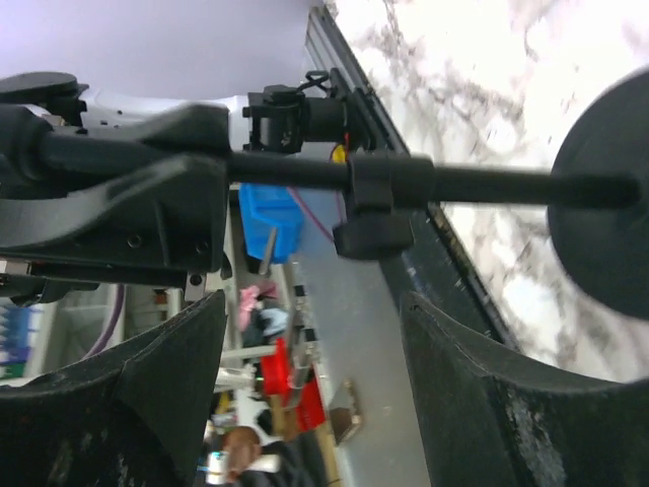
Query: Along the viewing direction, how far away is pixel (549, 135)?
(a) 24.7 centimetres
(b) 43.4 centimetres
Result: (a) 24.7 centimetres
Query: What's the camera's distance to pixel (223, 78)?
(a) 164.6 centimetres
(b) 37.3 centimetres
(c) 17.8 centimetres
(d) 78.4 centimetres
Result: (d) 78.4 centimetres
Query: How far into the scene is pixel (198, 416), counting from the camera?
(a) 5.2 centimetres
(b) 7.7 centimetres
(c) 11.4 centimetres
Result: (c) 11.4 centimetres
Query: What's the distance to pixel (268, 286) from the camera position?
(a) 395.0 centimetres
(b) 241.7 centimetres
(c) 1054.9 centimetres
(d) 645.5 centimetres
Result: (b) 241.7 centimetres
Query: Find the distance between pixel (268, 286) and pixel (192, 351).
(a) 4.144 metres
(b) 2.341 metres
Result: (b) 2.341 metres
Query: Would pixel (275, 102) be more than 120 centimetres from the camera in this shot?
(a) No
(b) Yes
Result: (a) No
